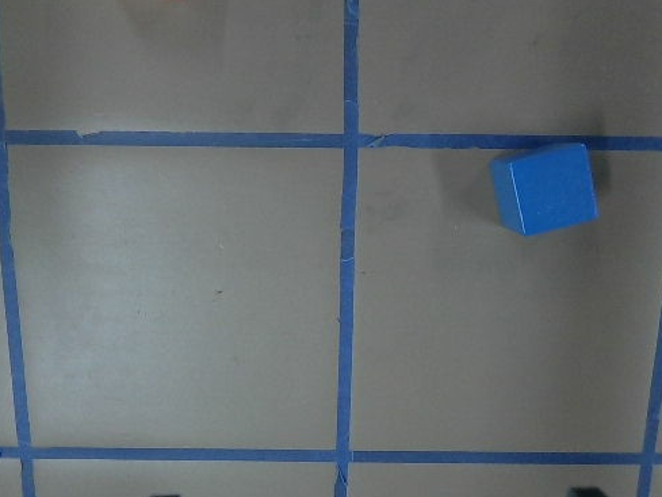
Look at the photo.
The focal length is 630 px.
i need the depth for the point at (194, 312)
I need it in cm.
46.4 cm
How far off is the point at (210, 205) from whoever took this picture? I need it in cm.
45.2 cm
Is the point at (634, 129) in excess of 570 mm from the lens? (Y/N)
N
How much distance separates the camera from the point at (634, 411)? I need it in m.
0.480 m
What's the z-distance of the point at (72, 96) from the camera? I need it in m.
0.439 m
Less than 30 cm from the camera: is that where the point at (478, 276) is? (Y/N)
N
